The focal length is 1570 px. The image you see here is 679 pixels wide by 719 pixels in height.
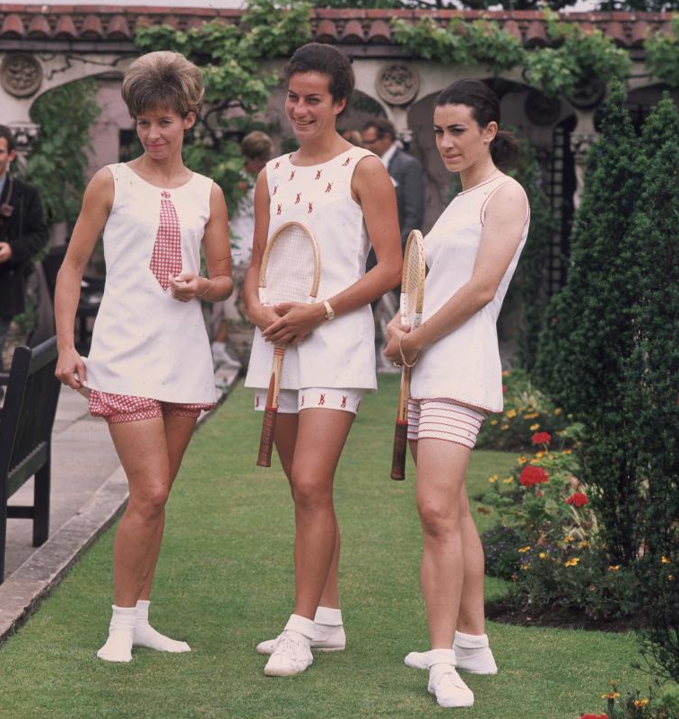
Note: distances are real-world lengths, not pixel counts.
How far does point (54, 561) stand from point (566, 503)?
7.37ft

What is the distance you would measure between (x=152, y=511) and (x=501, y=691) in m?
1.29

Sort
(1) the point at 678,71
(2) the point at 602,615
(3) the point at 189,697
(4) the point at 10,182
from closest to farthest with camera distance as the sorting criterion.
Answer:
(3) the point at 189,697 → (2) the point at 602,615 → (4) the point at 10,182 → (1) the point at 678,71

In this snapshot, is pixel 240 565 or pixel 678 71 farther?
pixel 678 71

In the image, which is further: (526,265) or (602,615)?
(526,265)

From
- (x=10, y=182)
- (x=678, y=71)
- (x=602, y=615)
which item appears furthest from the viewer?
(x=678, y=71)

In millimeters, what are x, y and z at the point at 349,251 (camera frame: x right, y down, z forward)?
(32, -350, 5079)

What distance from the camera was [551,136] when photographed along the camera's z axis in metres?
20.1

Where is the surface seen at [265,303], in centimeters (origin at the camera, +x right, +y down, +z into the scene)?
(-24, -18, 513)

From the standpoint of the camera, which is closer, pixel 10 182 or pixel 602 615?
pixel 602 615

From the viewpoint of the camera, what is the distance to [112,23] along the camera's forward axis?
1614cm

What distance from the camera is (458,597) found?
15.8 feet

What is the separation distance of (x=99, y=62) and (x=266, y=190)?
11790 millimetres

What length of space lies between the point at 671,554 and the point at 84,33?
43.4ft

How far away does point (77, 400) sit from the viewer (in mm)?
13802

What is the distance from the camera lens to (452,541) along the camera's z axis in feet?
15.6

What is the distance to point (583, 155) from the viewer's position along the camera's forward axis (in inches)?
674

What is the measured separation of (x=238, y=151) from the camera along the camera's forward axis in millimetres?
16019

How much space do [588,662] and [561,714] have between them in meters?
0.70

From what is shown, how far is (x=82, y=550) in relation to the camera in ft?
23.1

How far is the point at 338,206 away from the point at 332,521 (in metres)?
1.03

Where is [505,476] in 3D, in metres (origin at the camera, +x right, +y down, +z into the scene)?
(1.01, 0.71, 9.53)

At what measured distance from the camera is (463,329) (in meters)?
4.82
